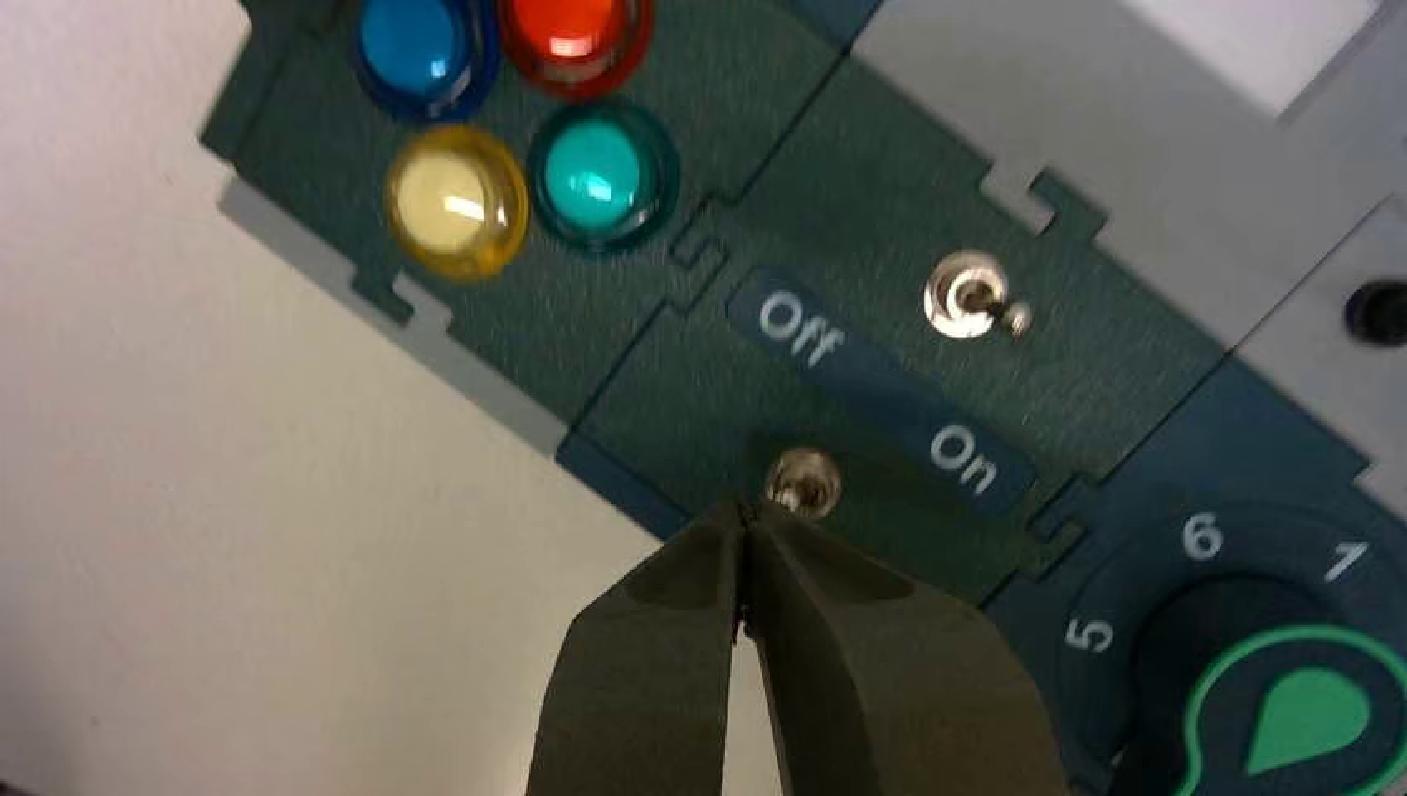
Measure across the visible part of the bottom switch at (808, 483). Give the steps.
Physical span ≈ 1.7 cm
Endpoints: (771, 464), (838, 498)
Apparent span = √((838 - 771)² + (498 - 464)²) = 75 px
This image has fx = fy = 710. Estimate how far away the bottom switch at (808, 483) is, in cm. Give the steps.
Distance = focal length × physical span / apparent span = 710 × 1.7 / 75 = 16.1 cm
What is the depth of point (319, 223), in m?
0.165
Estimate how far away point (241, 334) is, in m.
0.267
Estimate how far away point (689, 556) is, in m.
0.105
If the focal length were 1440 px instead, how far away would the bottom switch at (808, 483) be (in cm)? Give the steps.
Distance = focal length × physical span / apparent span = 1440 × 1.7 / 75 = 32.6 cm
